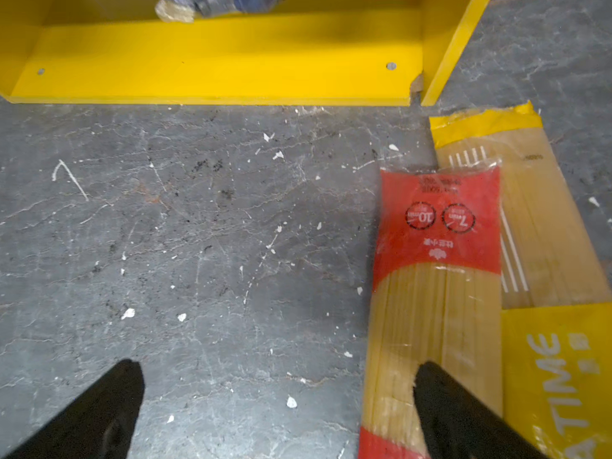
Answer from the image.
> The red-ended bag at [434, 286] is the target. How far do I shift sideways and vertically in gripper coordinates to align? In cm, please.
right 11.1 centimetres, down 4.6 centimetres
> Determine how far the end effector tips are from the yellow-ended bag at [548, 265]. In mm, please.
217 millimetres
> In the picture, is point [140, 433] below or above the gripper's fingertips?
below
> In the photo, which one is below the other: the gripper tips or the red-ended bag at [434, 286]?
the gripper tips
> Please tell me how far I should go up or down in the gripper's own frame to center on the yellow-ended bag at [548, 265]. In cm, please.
down 3.3 centimetres
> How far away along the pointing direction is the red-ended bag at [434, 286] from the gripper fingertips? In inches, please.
3.6 inches
